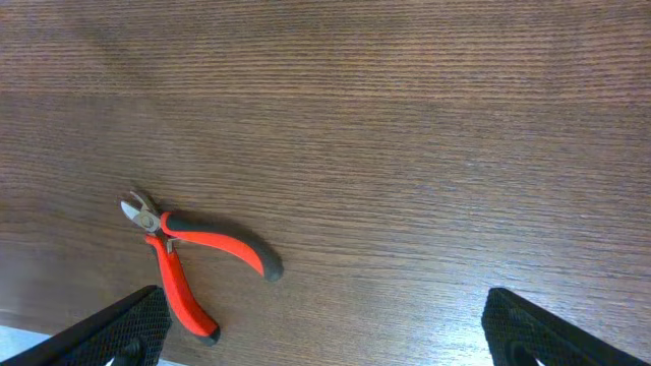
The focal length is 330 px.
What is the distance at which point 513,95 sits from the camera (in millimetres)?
170

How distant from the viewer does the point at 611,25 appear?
158 millimetres

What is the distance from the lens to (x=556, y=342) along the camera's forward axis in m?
0.066

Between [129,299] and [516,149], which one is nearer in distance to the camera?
[129,299]

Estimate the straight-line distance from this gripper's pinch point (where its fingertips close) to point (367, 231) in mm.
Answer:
103

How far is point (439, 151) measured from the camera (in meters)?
0.180

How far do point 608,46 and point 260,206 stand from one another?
7.87 inches

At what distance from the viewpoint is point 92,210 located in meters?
0.225

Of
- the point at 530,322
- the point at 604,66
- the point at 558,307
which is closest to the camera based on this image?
the point at 530,322

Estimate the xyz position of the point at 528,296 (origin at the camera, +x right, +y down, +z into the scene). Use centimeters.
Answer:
(11.6, 6.5, 18.4)

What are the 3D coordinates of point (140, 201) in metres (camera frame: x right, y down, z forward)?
(-0.117, 0.013, 0.212)

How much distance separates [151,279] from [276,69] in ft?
0.540

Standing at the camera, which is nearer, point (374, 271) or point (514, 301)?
point (514, 301)

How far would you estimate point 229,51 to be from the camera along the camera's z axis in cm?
19.1

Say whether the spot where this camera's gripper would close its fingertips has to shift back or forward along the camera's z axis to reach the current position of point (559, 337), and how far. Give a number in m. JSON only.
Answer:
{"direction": "back", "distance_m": 0.030}

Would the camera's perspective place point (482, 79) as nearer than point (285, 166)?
Yes

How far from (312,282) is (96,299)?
16.3cm

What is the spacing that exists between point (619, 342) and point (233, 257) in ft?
0.742

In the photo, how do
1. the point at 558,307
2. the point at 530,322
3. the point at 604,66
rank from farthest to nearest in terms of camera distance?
1. the point at 558,307
2. the point at 604,66
3. the point at 530,322

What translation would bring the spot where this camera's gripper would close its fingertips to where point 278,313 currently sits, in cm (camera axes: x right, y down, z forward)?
(-2.9, 5.1, 11.8)

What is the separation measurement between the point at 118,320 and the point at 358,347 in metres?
0.167

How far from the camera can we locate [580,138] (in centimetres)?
16.8

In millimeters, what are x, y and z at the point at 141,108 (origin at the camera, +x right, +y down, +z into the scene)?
(-114, -46, 206)

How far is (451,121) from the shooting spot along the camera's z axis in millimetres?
177

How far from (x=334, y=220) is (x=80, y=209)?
0.581ft

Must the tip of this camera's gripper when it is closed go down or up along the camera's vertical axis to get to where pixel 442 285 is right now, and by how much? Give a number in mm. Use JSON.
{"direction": "down", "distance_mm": 25}

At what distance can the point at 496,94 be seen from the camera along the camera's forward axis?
171 mm
